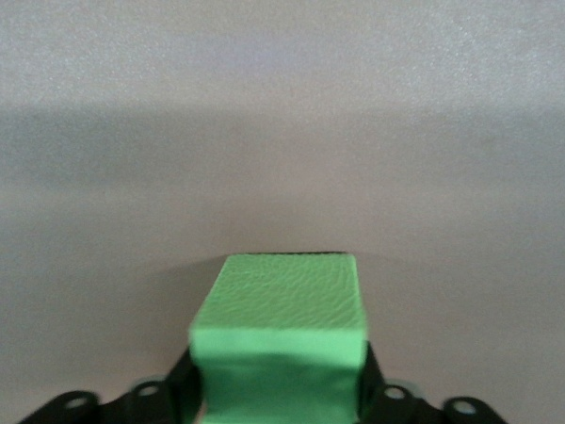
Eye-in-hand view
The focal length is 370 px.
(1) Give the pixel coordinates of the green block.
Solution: (x=280, y=312)
